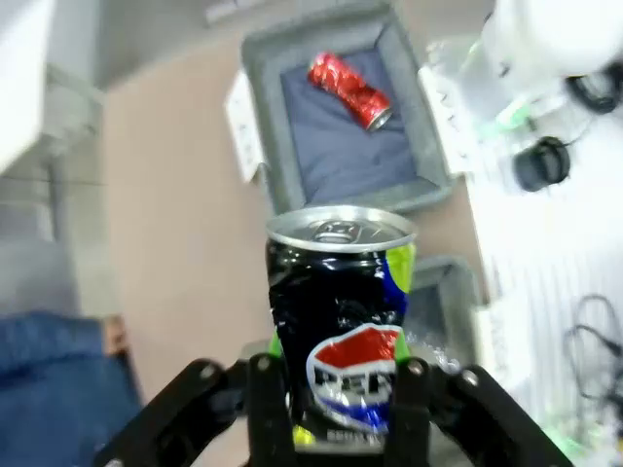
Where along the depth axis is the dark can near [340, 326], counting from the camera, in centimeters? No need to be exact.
Approximately 11cm.
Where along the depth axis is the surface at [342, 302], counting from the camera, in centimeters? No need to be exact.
Approximately 10cm.
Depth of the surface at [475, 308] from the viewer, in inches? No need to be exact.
Approximately 15in.
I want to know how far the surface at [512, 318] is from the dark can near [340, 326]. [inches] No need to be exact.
Approximately 15in.
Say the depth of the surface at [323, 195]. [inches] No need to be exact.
Approximately 19in.
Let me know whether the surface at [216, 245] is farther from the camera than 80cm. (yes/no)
No.
